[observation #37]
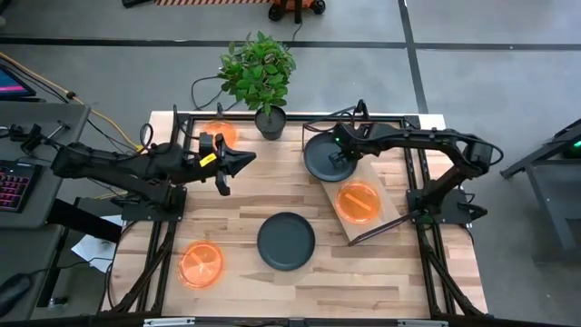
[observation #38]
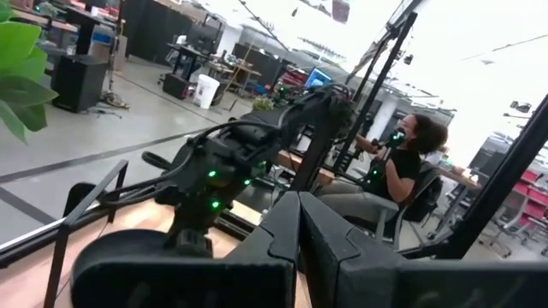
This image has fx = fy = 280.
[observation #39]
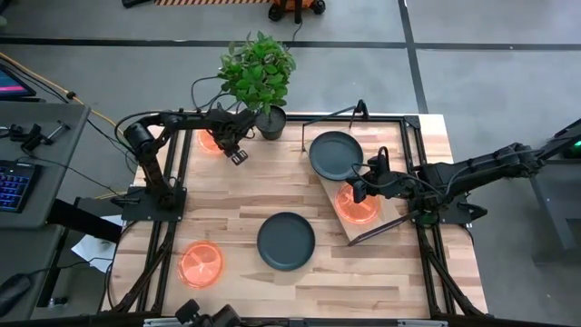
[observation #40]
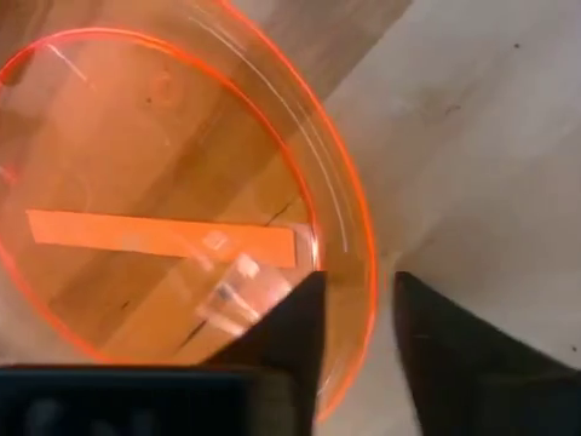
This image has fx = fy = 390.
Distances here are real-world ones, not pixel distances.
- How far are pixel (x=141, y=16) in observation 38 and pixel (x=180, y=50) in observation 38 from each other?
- 3.5 feet.
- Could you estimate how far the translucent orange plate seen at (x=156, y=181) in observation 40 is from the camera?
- 0.4 feet.
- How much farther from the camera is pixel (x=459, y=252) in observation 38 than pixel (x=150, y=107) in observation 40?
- 1.7 feet.
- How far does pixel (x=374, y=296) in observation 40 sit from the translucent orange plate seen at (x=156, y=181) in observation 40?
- 0.2 feet.
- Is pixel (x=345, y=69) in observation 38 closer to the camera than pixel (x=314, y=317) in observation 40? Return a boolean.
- False
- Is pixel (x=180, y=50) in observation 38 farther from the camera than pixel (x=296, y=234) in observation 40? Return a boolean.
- True
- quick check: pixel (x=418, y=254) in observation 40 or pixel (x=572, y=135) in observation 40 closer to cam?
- Pixel (x=572, y=135) in observation 40.
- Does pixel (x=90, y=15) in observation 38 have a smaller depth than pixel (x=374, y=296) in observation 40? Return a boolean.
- False
